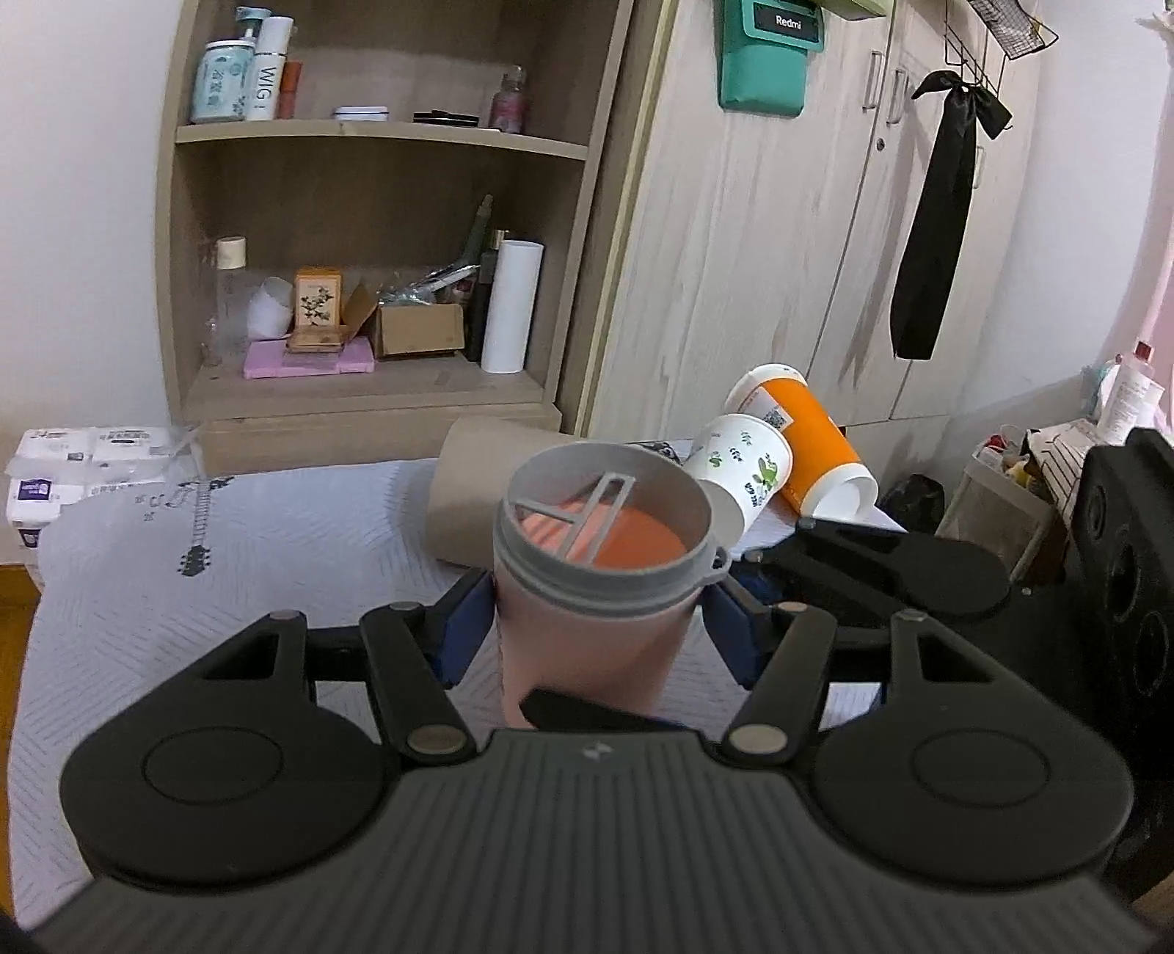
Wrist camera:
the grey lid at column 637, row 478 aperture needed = 5.4 cm
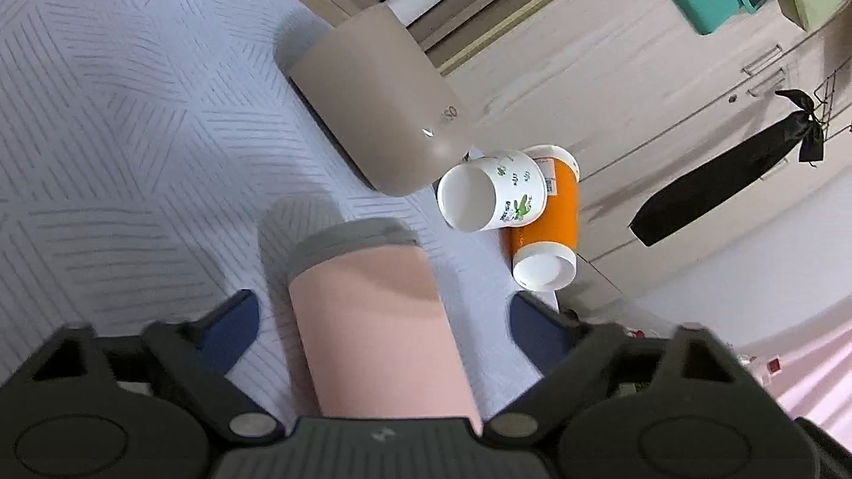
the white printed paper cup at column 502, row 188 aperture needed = 5.6 cm
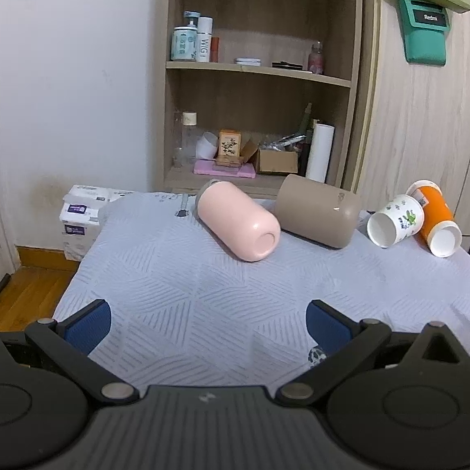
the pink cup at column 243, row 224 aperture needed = 5.9 cm
